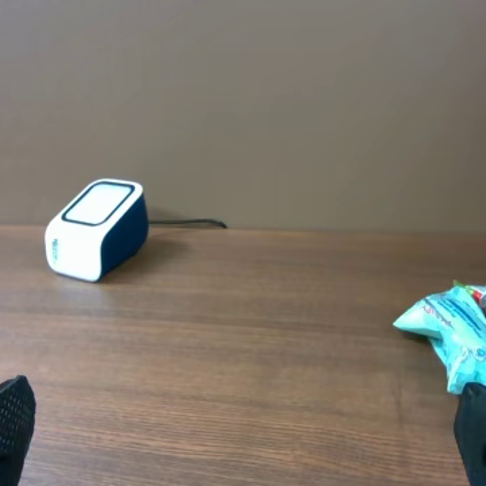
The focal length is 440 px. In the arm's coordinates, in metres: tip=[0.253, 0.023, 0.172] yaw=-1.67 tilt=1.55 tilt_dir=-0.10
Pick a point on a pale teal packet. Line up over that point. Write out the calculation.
Pale teal packet: at (446, 317)
Where the gripper would land: below the image
Gap right in the image ≈ 0.161 m
Gap up in the image ≈ 0.229 m
Image right, in the arm's axes = (cos(yaw), sin(yaw)) = (cos(-1.67), sin(-1.67)) = (-0.099, -0.995)
Image up, in the arm's axes = (-sin(yaw), cos(yaw)) = (0.995, -0.099)
Move = gap right · image right + gap up · image up = 0.161 · (-0.099, -0.995) + 0.229 · (0.995, -0.099) = (0.212, -0.183) m
Target = tip + move = (0.253, 0.023) + (0.212, -0.183) = (0.465, -0.160) m
Length of the move = √(0.212² + (-0.183)²) = 0.280 m
Lined up before the move (within 0.02 m)? 0.280 ≥ 0.02, so no
